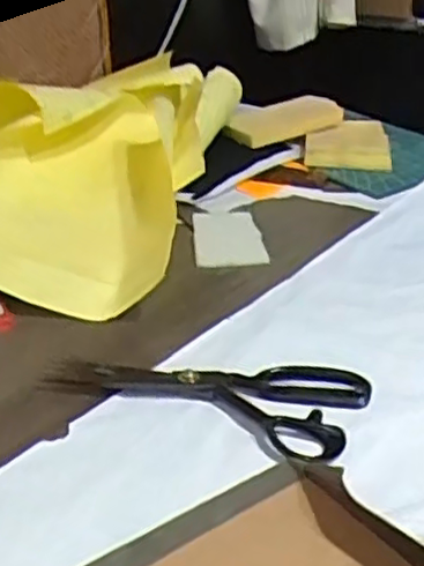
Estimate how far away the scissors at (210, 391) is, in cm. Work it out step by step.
Edge pixels: (42, 383), (372, 391)
Real size across the view ~ 25.0 cm
Apparent size = sqrt((372 - 42)**2 + (391 - 383)**2) = 330 px
Focal length ~ 770 px
Depth = focal length * real size / apparent size = 770 * 25.0 / 330 = 58.3 cm
